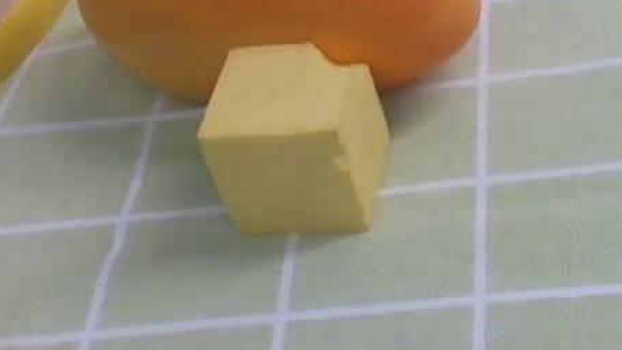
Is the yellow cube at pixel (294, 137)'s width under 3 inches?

Yes

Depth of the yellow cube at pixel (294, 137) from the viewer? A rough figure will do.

31 centimeters

